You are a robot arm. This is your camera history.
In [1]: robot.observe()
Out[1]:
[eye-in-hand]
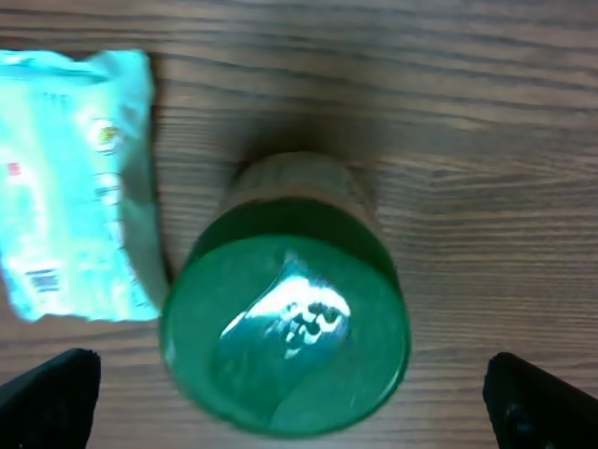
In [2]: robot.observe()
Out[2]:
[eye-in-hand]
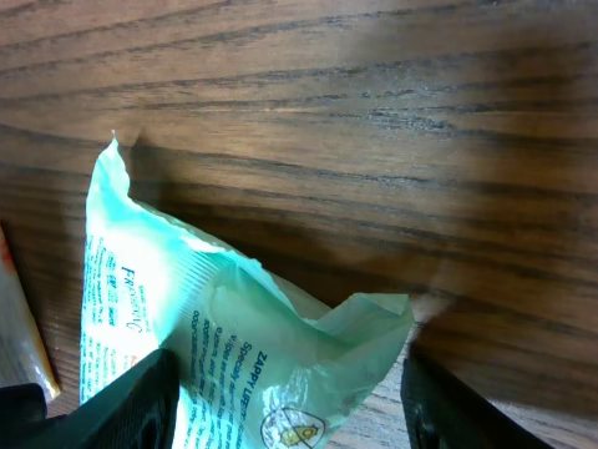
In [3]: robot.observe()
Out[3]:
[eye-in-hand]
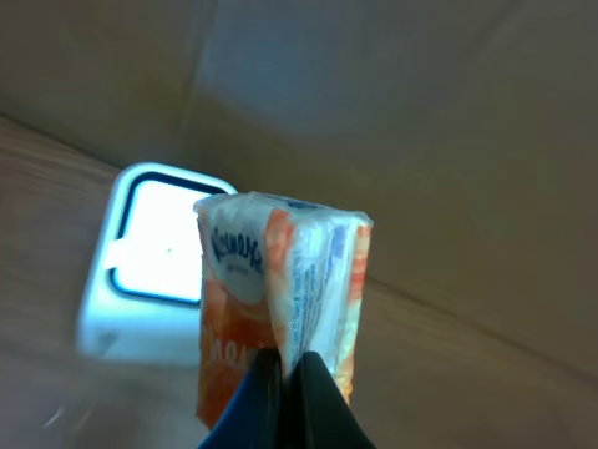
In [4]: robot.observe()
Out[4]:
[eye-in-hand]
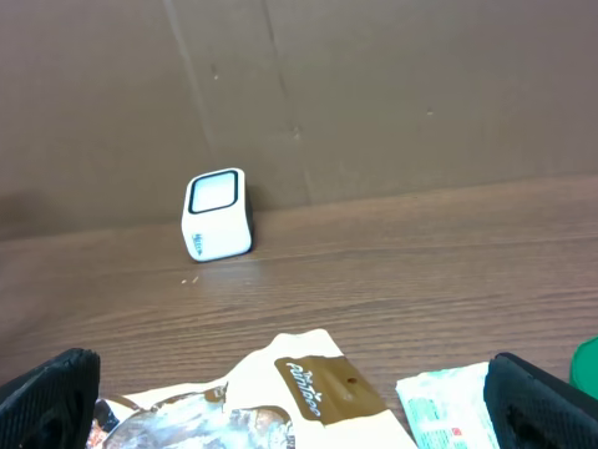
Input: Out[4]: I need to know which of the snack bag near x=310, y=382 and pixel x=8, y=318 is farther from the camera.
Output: pixel x=8, y=318
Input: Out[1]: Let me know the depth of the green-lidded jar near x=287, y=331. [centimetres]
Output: 9.8
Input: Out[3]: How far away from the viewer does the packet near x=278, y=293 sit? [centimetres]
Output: 8.8
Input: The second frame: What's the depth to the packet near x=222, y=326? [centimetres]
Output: 7.9
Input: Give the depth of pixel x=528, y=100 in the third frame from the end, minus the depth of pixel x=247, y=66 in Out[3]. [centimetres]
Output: -19.6
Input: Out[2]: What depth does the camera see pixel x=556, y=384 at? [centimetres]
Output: 8.6
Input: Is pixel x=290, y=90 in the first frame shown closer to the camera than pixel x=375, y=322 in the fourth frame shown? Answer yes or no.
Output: yes
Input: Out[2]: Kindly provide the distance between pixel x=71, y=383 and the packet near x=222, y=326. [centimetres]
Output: 11.2
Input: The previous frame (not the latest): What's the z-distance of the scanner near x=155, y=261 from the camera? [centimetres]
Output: 26.0
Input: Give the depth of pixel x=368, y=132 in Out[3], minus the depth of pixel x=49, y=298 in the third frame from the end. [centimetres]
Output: 14.4
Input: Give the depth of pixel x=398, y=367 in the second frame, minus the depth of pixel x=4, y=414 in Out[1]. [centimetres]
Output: 3.3
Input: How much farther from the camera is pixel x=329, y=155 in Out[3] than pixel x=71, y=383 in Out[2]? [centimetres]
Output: 15.6
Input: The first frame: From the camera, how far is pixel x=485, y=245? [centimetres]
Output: 18.1
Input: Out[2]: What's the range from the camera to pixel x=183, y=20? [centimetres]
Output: 8.9
